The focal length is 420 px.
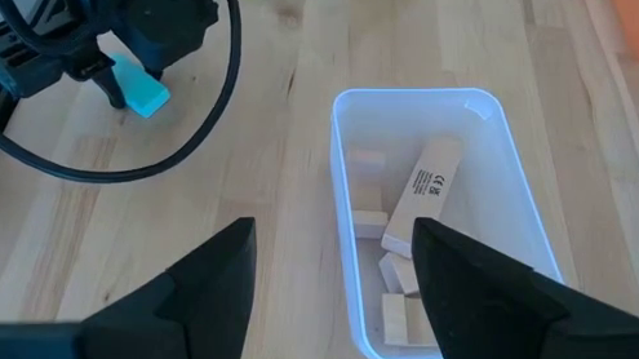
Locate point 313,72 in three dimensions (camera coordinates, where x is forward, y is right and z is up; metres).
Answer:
(0.397, -0.007, 0.102)

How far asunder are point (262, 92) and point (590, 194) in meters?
0.30

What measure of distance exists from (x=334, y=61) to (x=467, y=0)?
0.609 ft

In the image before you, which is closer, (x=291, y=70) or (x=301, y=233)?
(x=301, y=233)

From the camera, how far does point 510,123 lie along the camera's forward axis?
0.40m

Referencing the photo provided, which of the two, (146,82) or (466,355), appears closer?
(466,355)

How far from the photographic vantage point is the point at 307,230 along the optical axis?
1.062ft

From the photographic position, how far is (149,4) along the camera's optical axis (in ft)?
0.78

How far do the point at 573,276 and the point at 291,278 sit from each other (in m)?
0.22

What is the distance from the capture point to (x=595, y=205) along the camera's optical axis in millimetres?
363

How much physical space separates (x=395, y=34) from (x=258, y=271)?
0.28m

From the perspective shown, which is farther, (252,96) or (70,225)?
(252,96)

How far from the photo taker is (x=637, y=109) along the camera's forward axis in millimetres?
420

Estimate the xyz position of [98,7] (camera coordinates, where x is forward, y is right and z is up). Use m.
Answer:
(0.233, -0.130, 0.101)

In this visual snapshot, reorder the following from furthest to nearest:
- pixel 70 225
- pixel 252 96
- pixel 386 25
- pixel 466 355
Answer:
pixel 386 25
pixel 252 96
pixel 70 225
pixel 466 355

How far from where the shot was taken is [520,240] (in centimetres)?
28.9

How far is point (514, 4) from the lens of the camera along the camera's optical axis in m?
0.48

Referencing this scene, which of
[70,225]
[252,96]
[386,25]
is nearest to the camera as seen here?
[70,225]

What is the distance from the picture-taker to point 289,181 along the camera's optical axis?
34.1cm

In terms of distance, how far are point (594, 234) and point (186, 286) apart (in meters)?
0.38

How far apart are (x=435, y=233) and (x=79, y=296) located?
0.28 m

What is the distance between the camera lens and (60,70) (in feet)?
0.80

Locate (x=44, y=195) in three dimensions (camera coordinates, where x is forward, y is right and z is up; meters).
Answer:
(0.312, -0.216, -0.013)
